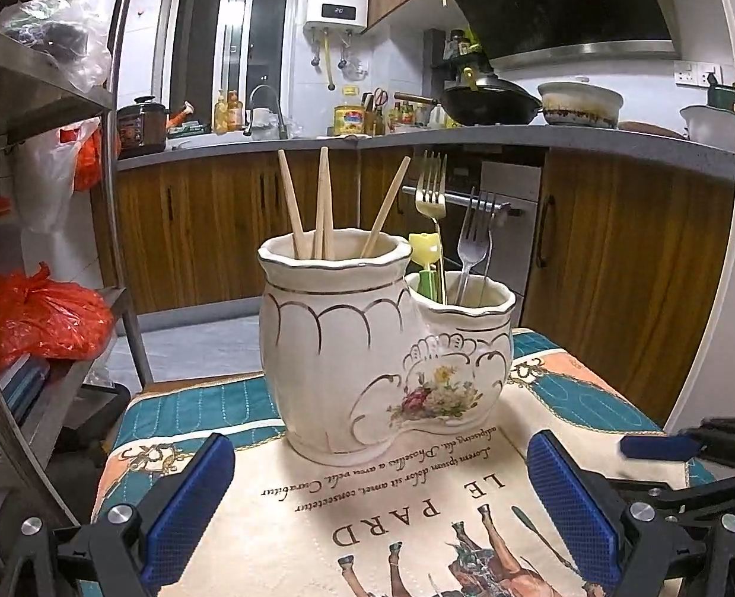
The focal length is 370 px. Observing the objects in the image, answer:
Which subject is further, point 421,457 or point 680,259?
point 680,259

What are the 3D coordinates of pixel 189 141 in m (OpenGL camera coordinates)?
(-0.969, 0.880, -1.708)

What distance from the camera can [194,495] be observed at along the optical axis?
7.8cm

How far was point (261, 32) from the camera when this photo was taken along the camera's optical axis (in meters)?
1.741

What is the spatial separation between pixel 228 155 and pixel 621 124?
1371 millimetres

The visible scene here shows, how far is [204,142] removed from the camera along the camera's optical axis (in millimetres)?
1741

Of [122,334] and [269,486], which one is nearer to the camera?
[269,486]

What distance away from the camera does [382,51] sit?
1768 mm

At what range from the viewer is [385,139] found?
1.271 metres

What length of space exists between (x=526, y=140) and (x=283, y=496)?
0.734 m

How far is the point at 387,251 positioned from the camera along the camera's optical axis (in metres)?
0.219

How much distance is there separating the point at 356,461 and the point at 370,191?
1406 millimetres

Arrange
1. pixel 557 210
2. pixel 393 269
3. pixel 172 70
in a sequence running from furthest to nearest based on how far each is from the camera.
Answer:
pixel 172 70
pixel 557 210
pixel 393 269

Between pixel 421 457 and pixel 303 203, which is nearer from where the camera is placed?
pixel 421 457

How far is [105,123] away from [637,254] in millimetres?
1023

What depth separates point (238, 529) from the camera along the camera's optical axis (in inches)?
6.40

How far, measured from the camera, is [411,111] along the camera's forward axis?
1785 mm

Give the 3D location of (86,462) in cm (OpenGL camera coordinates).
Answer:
(-54.9, -29.5, -49.7)

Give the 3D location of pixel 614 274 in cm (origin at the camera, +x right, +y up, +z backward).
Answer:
(42.3, 5.2, -52.5)

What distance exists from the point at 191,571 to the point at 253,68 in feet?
7.720

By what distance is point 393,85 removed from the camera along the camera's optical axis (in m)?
1.783

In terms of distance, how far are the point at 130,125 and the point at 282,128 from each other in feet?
2.713

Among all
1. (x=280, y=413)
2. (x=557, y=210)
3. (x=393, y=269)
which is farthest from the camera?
(x=557, y=210)
